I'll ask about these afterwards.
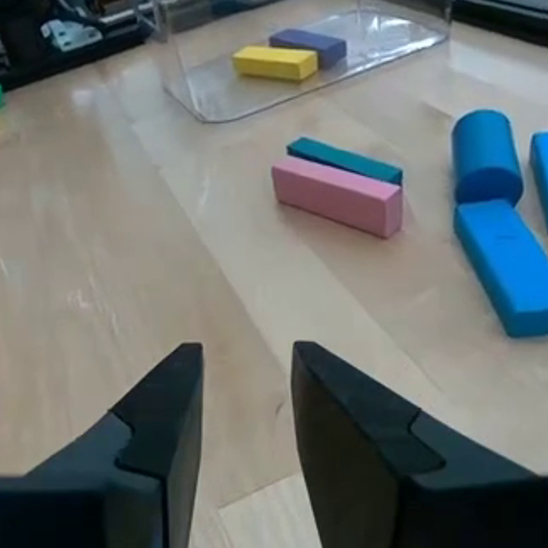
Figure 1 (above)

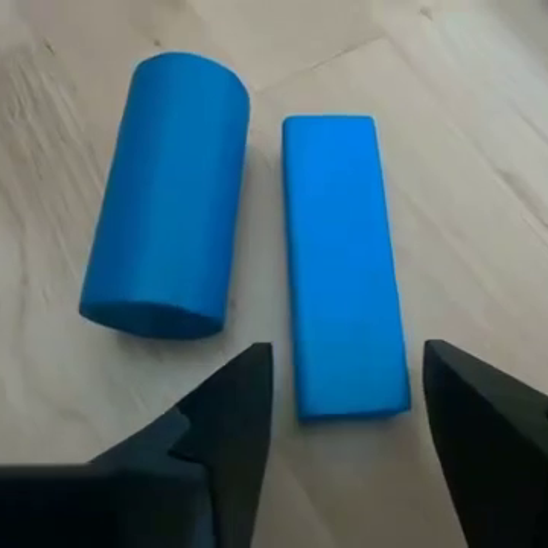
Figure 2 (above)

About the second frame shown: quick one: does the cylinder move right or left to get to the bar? right
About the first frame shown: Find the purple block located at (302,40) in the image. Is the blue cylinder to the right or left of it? right
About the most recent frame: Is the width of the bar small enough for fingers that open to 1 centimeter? no
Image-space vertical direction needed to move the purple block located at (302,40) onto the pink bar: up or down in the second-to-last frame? down
